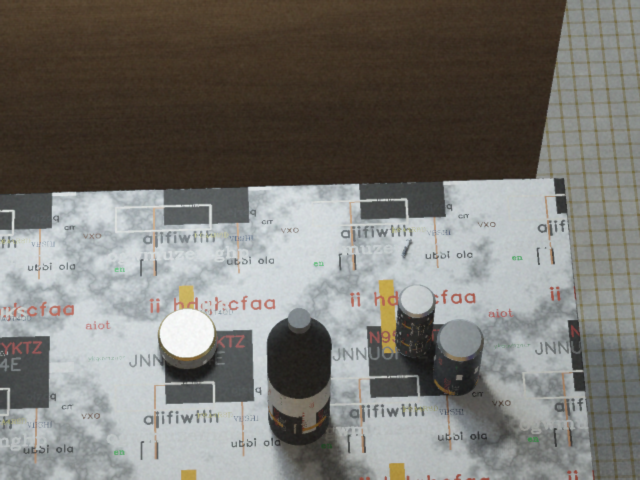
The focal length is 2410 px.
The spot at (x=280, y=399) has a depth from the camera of 331 cm.
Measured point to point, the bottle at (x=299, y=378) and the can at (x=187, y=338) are 29 cm apart.
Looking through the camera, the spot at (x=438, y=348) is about 337 cm away.
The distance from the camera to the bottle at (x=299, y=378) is 323 cm.
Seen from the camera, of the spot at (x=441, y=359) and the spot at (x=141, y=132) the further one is the spot at (x=141, y=132).
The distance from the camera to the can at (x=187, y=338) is 347 cm.
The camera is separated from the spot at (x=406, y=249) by 357 cm.
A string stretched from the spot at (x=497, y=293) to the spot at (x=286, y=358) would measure 46 cm.
